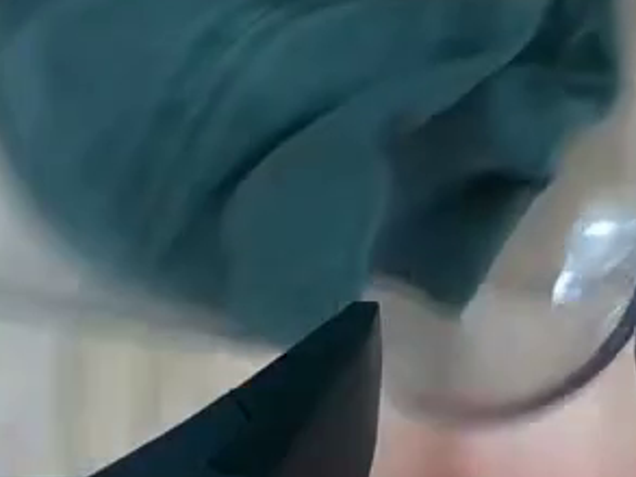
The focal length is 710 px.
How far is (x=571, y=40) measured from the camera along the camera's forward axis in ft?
0.63

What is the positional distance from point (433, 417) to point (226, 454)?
0.542 feet

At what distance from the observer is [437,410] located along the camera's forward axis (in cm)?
21.9

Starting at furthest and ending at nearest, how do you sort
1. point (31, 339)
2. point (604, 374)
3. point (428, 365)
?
point (31, 339) → point (428, 365) → point (604, 374)

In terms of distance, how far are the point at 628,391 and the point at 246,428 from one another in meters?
0.15

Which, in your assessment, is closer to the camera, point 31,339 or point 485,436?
point 485,436

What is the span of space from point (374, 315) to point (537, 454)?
0.13 meters

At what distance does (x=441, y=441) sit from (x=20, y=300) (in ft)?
0.66

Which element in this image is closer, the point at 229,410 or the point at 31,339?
the point at 229,410

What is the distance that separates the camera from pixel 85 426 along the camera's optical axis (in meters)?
0.30

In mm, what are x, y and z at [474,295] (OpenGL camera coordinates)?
(48, -18, -211)

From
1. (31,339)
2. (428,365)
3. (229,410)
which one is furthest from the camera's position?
(31,339)

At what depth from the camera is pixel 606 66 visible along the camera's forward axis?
18.9cm

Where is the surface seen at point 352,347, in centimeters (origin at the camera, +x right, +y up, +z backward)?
(0.5, -1.4, -8.9)

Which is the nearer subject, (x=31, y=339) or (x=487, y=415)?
(x=487, y=415)

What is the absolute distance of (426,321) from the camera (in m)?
0.22

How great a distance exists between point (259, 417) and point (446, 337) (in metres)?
0.15

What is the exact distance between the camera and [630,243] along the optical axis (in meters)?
0.19

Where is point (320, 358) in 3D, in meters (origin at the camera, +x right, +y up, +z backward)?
(0.001, -0.014, -0.085)

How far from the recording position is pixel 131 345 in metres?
0.29

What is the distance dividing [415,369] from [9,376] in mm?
194

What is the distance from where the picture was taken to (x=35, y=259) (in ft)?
1.07

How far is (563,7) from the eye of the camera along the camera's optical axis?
0.19 meters
